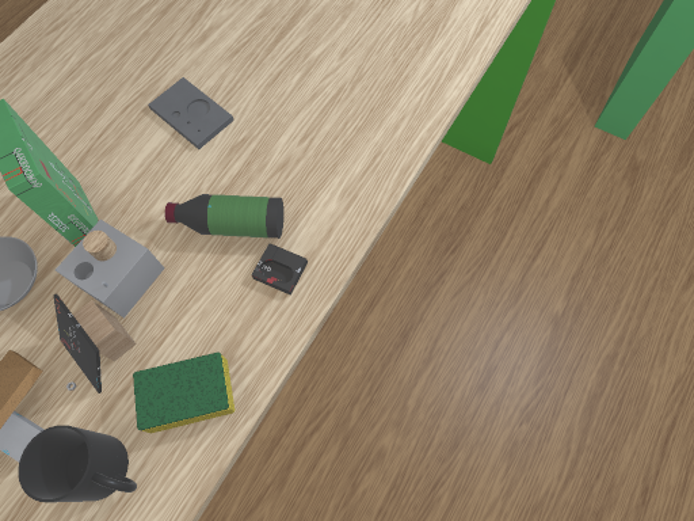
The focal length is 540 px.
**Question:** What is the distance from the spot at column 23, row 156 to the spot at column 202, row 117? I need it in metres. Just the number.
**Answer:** 0.301

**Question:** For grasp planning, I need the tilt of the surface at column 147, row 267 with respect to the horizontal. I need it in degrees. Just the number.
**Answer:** 90

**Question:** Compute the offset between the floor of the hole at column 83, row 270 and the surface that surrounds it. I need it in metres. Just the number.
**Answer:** 0.030

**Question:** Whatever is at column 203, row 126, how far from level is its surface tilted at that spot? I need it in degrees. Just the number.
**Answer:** 1

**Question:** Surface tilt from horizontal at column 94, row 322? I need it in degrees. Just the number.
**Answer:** 0

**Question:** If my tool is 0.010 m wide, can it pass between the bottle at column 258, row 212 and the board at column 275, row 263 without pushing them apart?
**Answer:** no

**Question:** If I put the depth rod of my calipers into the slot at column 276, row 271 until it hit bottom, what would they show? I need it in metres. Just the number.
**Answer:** 0.011

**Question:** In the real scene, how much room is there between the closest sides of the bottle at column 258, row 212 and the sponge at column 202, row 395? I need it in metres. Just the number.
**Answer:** 0.172

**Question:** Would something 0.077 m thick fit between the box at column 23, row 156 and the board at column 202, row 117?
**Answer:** yes

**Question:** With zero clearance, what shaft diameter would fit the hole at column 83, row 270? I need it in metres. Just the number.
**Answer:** 0.026

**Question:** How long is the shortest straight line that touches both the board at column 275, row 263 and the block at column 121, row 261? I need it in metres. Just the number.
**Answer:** 0.130

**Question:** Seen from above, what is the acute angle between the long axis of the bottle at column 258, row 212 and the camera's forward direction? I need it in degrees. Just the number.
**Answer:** 83

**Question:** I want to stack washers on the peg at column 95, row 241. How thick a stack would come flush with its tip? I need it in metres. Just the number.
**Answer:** 0.027

